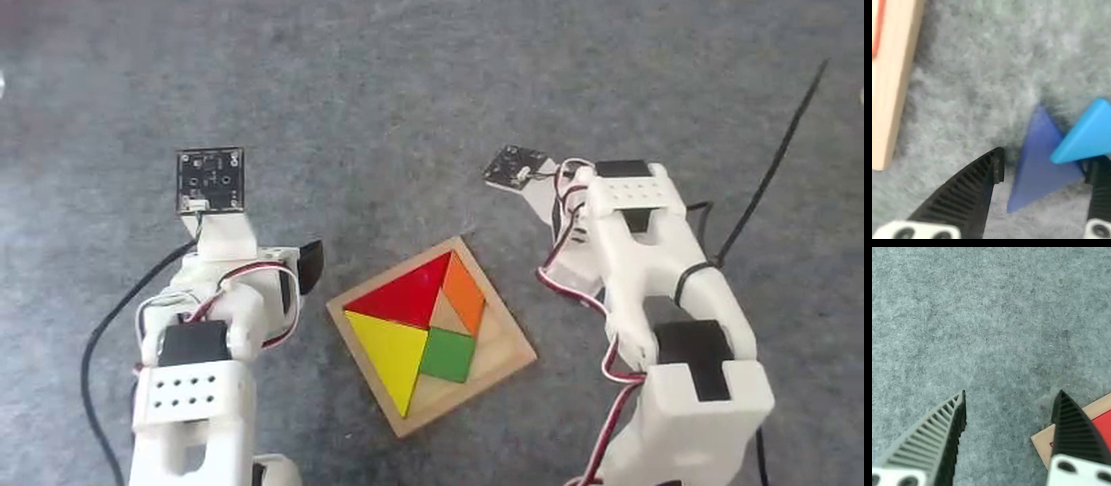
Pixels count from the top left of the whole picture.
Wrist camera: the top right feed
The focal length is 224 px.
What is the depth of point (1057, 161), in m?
0.104
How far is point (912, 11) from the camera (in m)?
0.078
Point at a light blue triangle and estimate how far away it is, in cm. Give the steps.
Pixel: (1099, 131)
Edge pixels: (1092, 102), (1102, 155)
Apparent span = √((1102 − 1092)² + (155 − 102)²) = 54 px
Actual span ≈ 2.4 cm
Distance from the camera = focal length × actual span / apparent span = 224 × 2.4 / 54 = 10.0 cm
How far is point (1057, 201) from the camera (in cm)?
13.1
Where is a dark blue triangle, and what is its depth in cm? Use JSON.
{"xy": [1032, 179], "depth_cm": 11.4}
